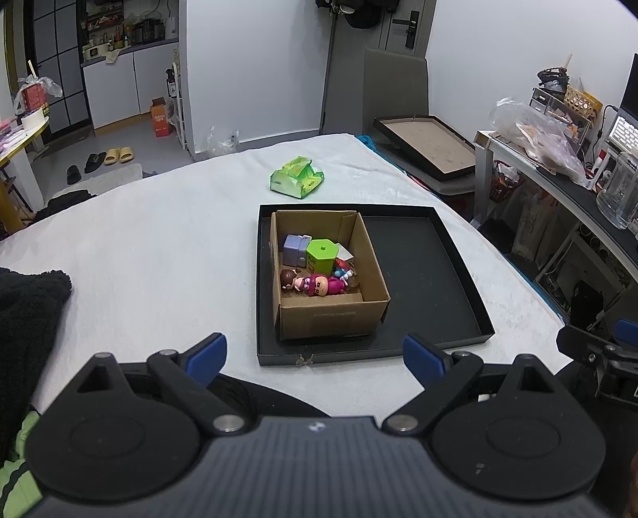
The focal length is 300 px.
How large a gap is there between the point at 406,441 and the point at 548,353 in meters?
0.59

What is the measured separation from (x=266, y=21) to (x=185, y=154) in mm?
947

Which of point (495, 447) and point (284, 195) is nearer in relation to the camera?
point (495, 447)

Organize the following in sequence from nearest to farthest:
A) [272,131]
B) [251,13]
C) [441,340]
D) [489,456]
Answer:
[489,456] < [441,340] < [251,13] < [272,131]

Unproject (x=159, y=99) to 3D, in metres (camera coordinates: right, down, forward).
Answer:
(-1.132, -1.209, 1.695)

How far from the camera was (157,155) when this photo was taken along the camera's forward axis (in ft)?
5.35

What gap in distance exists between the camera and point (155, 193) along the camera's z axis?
2.141ft

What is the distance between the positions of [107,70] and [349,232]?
251.0 centimetres

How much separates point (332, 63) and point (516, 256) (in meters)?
1.50

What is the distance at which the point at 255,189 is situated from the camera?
68.9cm

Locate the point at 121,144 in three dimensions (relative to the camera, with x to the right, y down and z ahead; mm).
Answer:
(-1434, -891, 1722)

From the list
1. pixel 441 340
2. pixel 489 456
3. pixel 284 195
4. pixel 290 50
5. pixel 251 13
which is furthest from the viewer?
pixel 290 50

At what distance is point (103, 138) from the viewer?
179.9 centimetres

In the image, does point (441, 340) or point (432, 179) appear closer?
point (441, 340)

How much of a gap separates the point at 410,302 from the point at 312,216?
0.22 meters

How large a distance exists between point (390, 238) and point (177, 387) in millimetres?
566

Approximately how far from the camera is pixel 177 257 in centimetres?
51.9

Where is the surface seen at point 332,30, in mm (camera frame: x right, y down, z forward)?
(105, -1405, 1365)

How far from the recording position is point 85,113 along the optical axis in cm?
191.6

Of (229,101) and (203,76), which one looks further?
(229,101)

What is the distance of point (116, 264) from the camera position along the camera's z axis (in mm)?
492

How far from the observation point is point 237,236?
57.1 centimetres

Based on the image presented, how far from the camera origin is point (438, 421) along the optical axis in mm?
61
